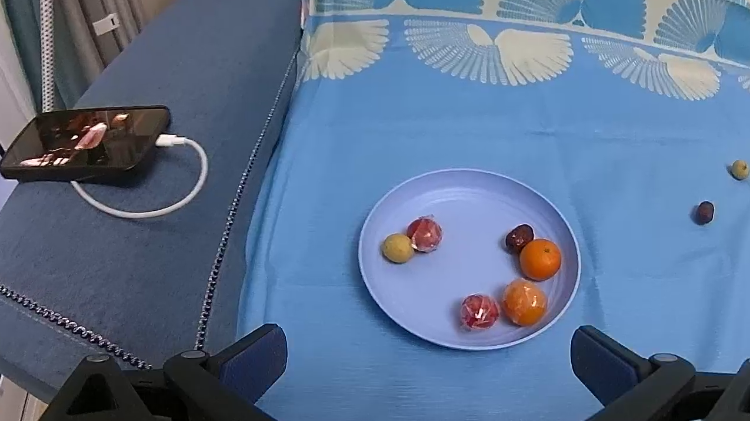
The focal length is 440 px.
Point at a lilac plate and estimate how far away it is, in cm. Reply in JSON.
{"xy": [475, 205], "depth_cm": 44.2}
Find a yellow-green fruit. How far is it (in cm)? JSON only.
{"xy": [397, 248], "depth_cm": 39.0}
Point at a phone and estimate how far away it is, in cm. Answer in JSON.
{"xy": [67, 144], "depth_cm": 24.9}
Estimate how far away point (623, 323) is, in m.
0.362
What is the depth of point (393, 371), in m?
0.335
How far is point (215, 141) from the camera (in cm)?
35.4
